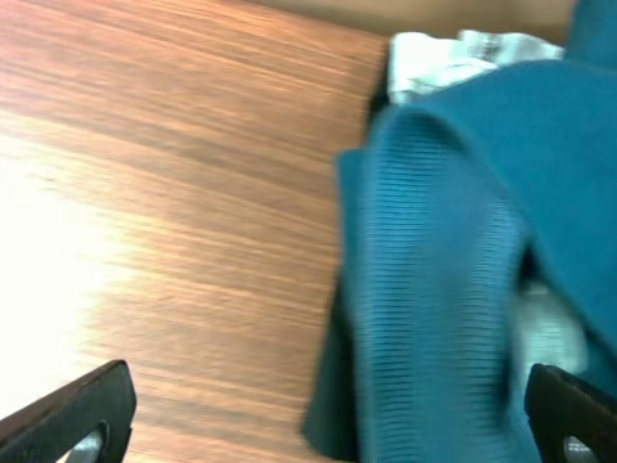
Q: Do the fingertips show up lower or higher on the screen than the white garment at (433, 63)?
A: The fingertips are lower in the camera image.
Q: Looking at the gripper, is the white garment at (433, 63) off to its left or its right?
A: Hmm, right.
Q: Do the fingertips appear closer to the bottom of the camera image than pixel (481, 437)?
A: No.
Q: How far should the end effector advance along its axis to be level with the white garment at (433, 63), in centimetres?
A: Roughly 15.4 centimetres ahead of the tips.
